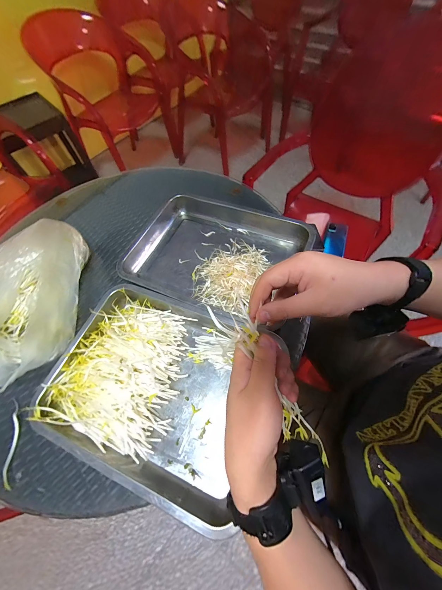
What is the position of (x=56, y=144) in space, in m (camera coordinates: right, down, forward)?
(-1.124, -1.023, 1.583)

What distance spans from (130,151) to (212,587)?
94.05 inches

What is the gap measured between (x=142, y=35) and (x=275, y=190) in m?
1.449

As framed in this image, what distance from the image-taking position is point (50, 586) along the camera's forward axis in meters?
0.743

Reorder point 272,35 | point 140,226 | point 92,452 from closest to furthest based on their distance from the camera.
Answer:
point 92,452 → point 140,226 → point 272,35

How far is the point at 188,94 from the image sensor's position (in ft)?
4.276

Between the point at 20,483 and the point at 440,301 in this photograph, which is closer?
the point at 440,301

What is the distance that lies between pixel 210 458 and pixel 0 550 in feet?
3.531

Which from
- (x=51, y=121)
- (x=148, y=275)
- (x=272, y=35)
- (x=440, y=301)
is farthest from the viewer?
(x=272, y=35)

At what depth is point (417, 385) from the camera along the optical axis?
29.8cm

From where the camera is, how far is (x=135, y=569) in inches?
29.94

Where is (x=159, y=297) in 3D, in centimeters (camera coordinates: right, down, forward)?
(-11.1, 0.5, 41.9)

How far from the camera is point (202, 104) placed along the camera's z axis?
4.381 ft

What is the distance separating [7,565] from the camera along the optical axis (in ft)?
2.526

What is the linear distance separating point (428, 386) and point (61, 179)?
1520 mm

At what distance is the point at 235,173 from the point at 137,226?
4.393 feet

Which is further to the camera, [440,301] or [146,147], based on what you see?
[146,147]

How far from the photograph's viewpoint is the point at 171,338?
0.402 meters

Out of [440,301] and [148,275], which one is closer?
[440,301]

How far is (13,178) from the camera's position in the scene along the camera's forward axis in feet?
3.962

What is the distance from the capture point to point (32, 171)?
1576 mm

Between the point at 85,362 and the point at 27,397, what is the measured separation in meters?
0.156

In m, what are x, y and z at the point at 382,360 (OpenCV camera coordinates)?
(0.320, 0.130, 0.459)
